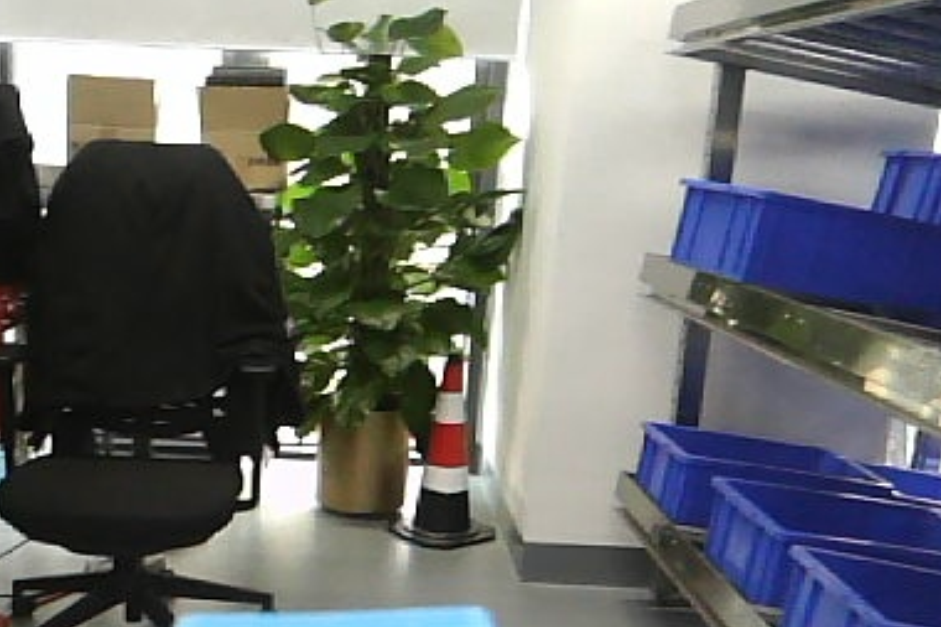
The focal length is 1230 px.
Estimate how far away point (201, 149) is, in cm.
269.7
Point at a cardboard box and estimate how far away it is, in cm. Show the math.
Pixel: (112, 107)
Opposite edges: (68, 115), (154, 115)
Apparent span = 154 - 68 = 86 px
Real span: about 22.5 cm
Depth = focal length * real span / apparent span = 1230 * 22.5 / 86 = 321.8 cm
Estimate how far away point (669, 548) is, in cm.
247.0
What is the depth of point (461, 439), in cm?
331.9
